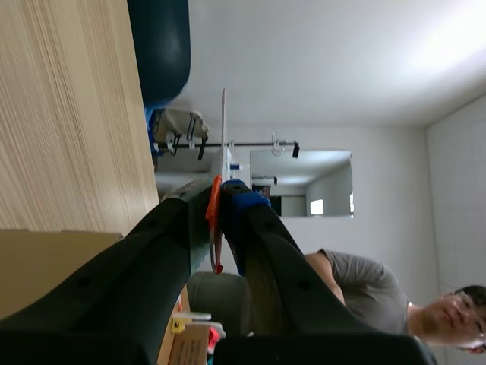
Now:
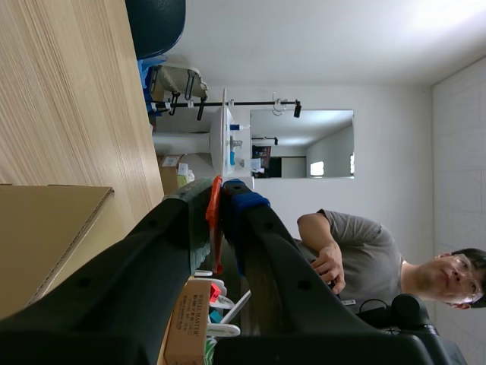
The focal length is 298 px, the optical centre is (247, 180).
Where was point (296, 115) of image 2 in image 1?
[295, 156]
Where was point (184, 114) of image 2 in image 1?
[186, 155]
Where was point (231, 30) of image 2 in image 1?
[232, 77]
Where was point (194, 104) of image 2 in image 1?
[196, 145]
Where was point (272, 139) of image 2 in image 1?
[272, 178]
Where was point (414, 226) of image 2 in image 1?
[418, 266]
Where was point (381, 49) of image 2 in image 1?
[374, 93]
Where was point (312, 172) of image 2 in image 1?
[312, 211]
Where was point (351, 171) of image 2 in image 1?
[351, 210]
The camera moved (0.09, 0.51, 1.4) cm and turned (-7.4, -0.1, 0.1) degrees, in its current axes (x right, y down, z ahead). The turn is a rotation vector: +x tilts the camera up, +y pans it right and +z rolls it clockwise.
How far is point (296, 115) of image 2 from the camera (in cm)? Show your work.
In image 1: (295, 156)
Lens distortion: small
With the camera's turn undone = (295, 156) rotated by (7.4, 0.1, -0.1) degrees = (296, 117)
Disparity in y = 117 - 115 = 2 px, too small to triangulate
Depth by eye ≈ 180.2 cm
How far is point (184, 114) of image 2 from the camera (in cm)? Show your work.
In image 1: (186, 155)
Lens distortion: small
With the camera's turn undone = (186, 155) rotated by (7.4, 0.1, -0.1) degrees = (185, 116)
Disparity in y = 116 - 114 = 2 px, too small to triangulate
Depth by eye ≈ 235.7 cm
